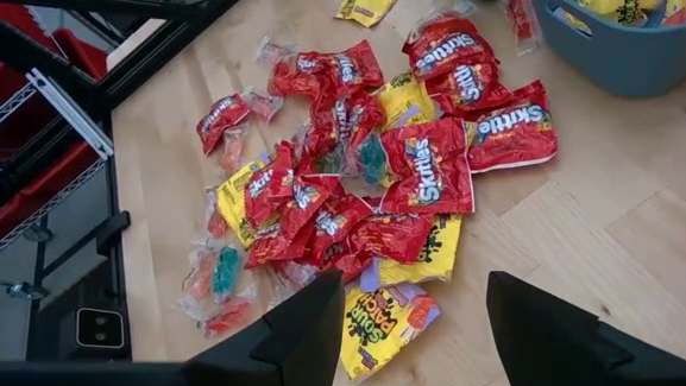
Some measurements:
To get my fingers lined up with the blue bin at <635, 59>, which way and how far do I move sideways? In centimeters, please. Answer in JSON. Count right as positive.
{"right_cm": 14.6}

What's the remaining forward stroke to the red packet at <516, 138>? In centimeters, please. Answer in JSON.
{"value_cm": 20.3}

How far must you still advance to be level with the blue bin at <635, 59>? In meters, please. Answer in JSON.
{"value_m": 0.162}

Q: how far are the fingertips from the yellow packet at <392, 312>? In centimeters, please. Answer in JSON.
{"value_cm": 17.5}

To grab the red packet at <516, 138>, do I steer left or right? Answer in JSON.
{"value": "right"}

